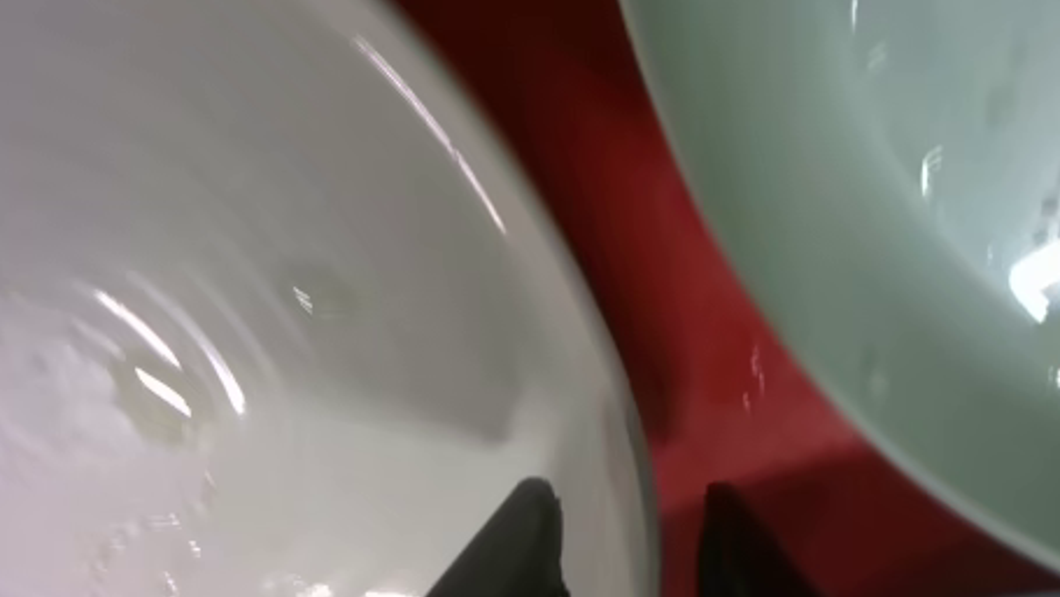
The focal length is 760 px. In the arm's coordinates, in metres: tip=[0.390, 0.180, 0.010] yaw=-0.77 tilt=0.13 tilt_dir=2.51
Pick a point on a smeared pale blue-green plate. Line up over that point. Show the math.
Smeared pale blue-green plate: pixel (1002, 127)
Spot straight below the gripper: (631, 456)
Offset right in the image ≈ 0.038 m
Offset up in the image ≈ 0.050 m
Image right, in the arm's axes = (cos(yaw), sin(yaw)) = (cos(-0.77), sin(-0.77)) = (0.718, -0.696)
Image up, in the arm's axes = (-sin(yaw), cos(yaw)) = (0.696, 0.718)
Move = offset right * image right + offset up * image up = 0.038 * (0.718, -0.696) + 0.050 * (0.696, 0.718) = (0.062, 0.009) m
Target = tip + move = (0.390, 0.180) + (0.062, 0.009) = (0.452, 0.189) m
Length of the move = sqrt(0.062^2 + 0.009^2) = 0.063 m
Lined up before the move (within 0.02 m)? 0.063 >= 0.02, so no
